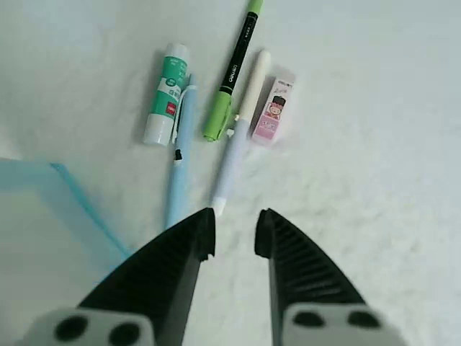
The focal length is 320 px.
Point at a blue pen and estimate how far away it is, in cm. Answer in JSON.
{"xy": [176, 202], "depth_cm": 28.2}
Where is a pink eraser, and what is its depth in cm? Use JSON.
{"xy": [269, 120], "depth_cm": 29.5}
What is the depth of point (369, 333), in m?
0.072
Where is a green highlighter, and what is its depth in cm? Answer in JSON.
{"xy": [221, 112], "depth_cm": 29.2}
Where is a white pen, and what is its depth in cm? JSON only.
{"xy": [231, 161], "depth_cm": 28.8}
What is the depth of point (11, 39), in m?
0.313
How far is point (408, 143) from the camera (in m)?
0.300
